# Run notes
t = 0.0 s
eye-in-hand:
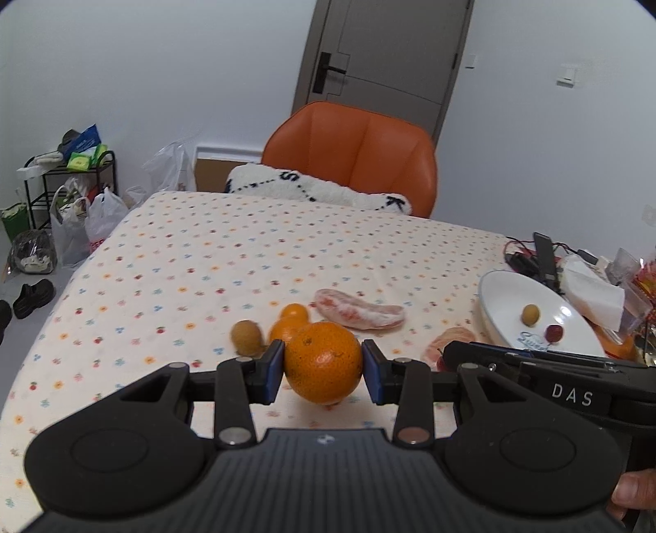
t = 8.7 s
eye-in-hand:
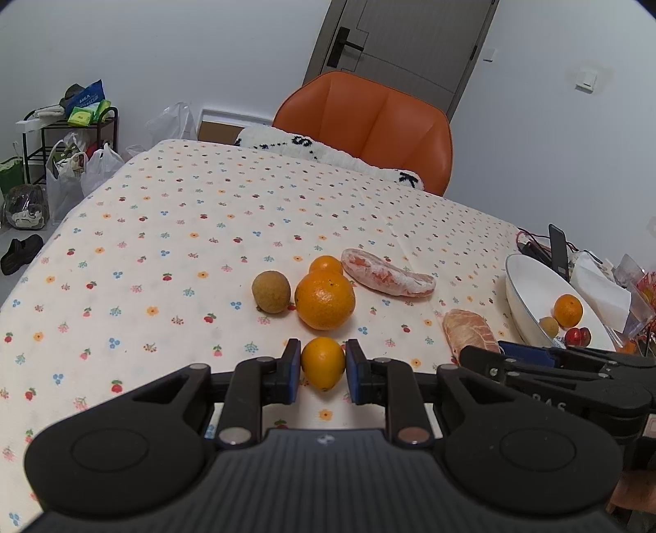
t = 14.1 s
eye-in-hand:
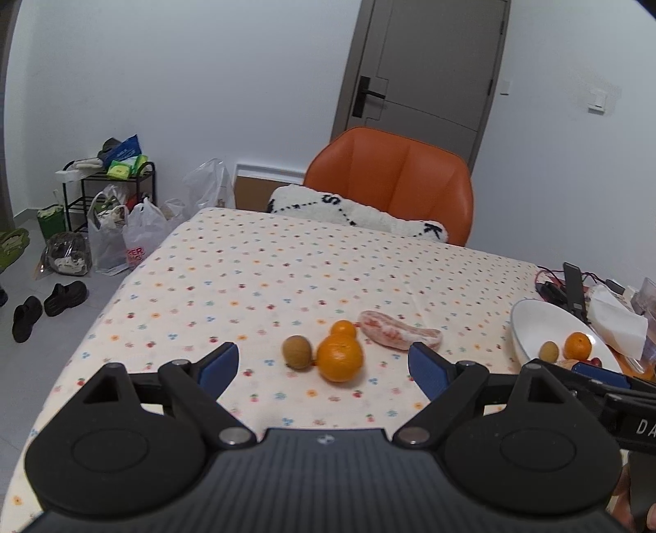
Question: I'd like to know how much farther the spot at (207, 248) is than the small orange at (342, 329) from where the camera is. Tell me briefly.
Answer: By about 10.9 cm.

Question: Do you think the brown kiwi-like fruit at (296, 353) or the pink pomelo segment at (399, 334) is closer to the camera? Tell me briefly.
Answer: The nearer one is the brown kiwi-like fruit.

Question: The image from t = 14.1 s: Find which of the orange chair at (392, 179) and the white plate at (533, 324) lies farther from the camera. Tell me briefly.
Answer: The orange chair is deeper.

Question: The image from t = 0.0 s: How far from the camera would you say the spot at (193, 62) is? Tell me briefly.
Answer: Depth: 120.4 cm.

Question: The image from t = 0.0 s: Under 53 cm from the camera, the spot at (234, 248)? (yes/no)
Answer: Yes

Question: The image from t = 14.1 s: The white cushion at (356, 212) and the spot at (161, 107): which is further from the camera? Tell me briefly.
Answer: It's the spot at (161, 107).

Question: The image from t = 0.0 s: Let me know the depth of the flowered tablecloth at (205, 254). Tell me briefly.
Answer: I'd say 32.4 cm.

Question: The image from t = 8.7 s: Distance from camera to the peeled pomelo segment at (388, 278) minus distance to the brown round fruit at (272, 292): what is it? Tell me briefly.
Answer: The peeled pomelo segment at (388, 278) is farther by 4.9 cm.

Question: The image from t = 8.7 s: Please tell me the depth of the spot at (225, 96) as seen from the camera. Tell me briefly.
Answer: Depth: 135.5 cm.

